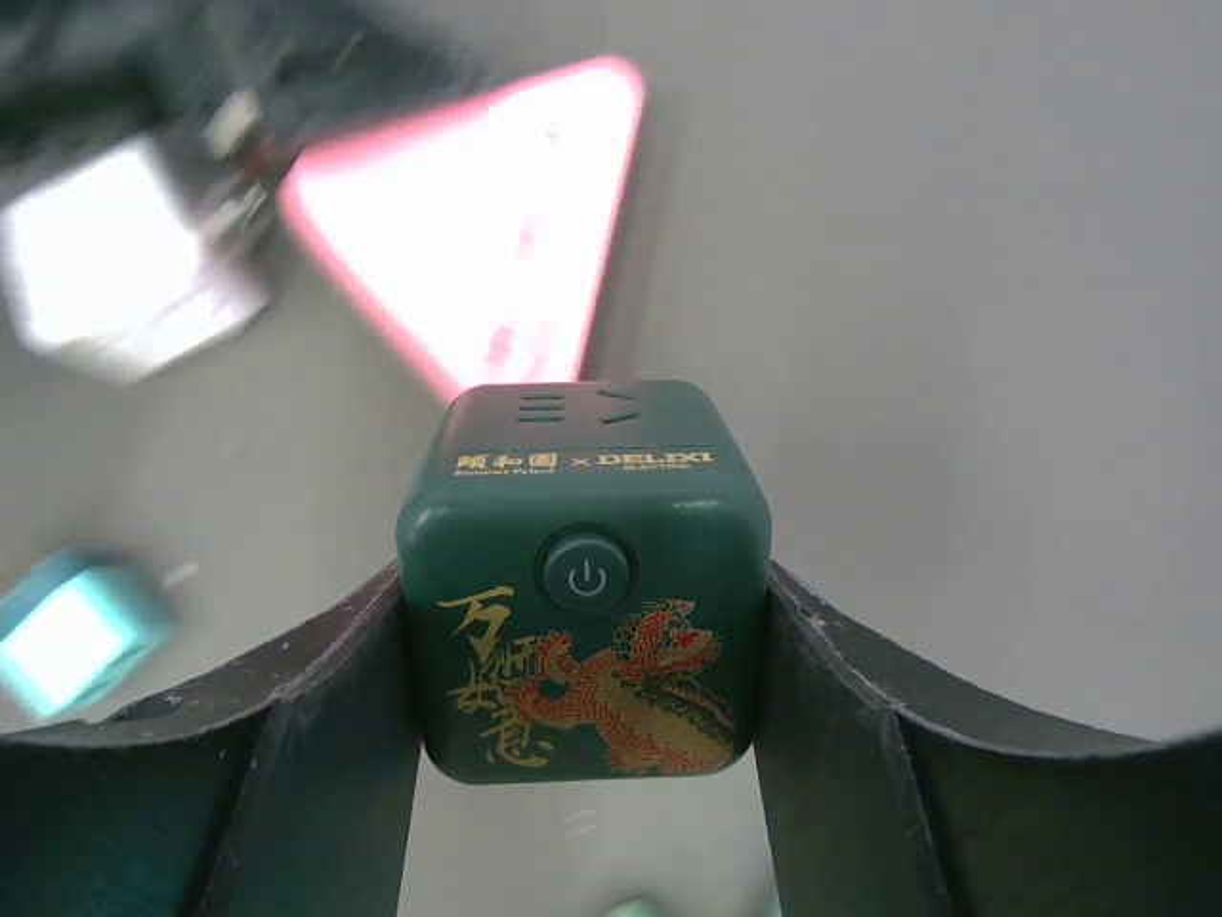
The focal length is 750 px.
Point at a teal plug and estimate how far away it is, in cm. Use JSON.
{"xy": [83, 619], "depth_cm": 26.5}
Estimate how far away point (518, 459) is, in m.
0.12
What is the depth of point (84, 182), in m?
0.25
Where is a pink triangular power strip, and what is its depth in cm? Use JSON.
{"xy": [461, 220], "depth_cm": 27.2}
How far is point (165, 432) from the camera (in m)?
0.30
